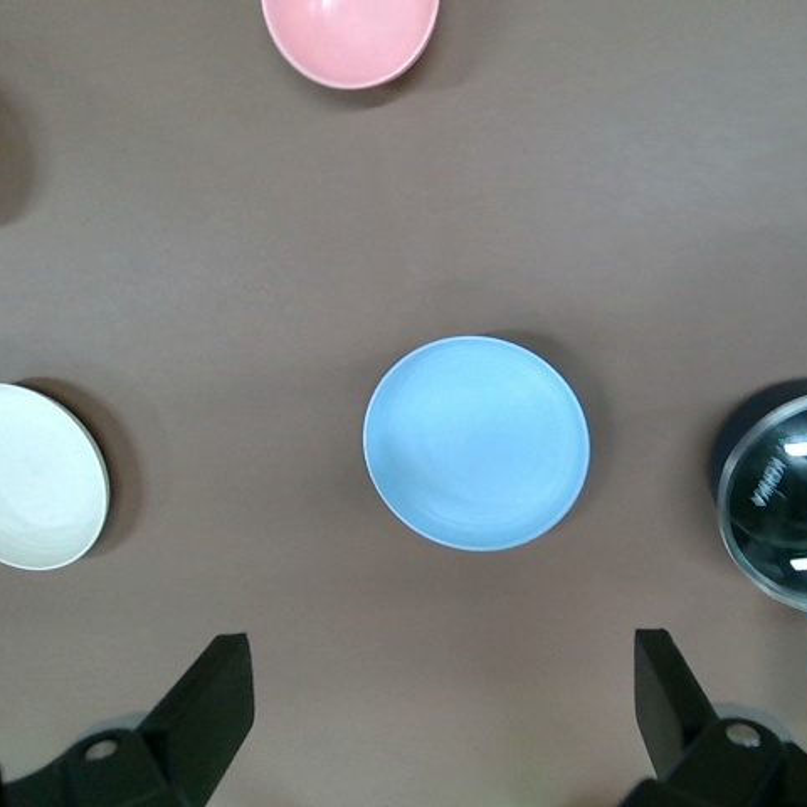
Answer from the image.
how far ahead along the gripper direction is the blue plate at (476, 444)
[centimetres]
about 42.4 cm
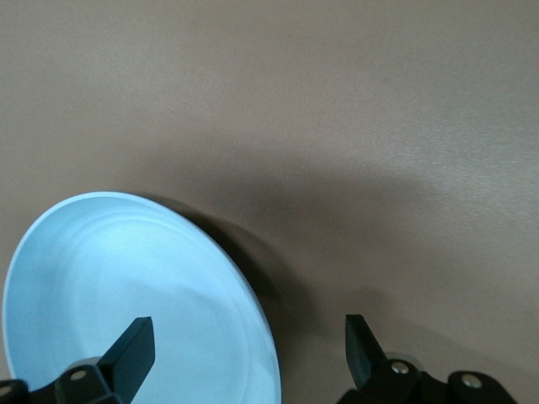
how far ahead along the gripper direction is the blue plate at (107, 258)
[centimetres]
about 6.0 cm
